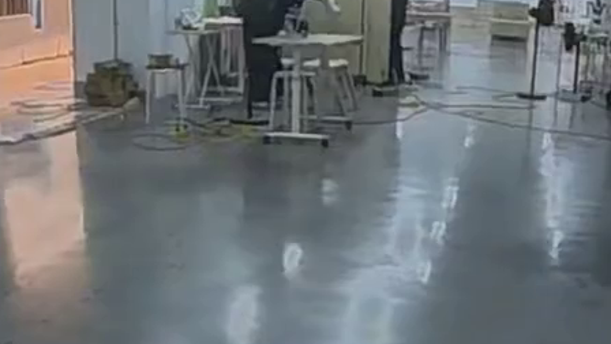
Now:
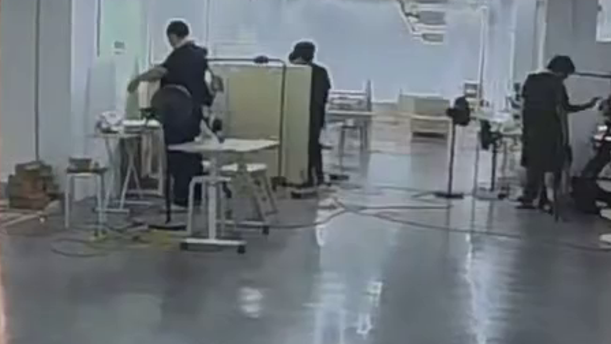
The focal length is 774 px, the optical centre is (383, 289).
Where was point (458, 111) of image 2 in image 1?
[541, 12]
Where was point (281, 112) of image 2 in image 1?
[363, 10]
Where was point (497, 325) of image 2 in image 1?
[582, 221]
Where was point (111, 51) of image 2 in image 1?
out of view
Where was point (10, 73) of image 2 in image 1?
out of view
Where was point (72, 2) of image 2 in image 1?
out of view
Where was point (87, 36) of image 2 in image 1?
out of view
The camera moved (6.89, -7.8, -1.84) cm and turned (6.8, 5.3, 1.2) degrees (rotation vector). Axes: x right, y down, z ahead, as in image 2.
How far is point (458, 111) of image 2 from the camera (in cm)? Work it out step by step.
In image 1: (541, 12)
Lens distortion: too large to triangulate
Depth by eye: about 673.3 cm
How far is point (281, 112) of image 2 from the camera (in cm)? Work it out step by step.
In image 1: (363, 10)
Lens distortion: too large to triangulate
Depth by eye: about 658.7 cm
